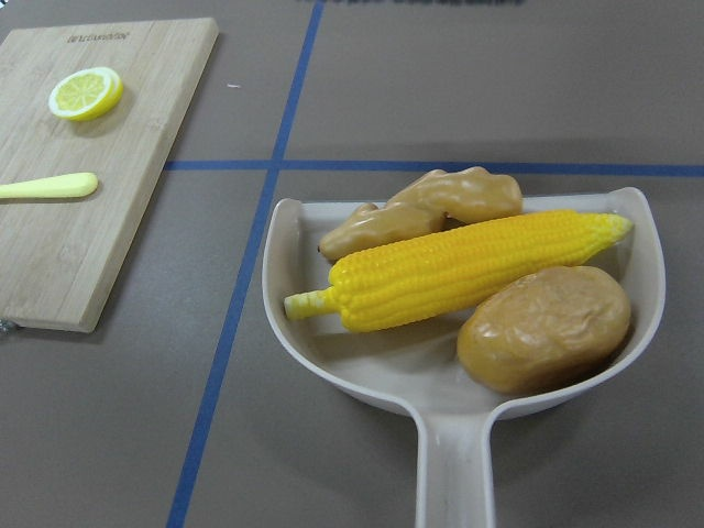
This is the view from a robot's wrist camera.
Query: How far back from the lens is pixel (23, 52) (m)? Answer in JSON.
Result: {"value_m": 0.521}
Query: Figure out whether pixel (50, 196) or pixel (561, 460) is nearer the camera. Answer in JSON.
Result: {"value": "pixel (561, 460)"}
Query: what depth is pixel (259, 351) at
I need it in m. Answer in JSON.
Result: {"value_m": 0.330}
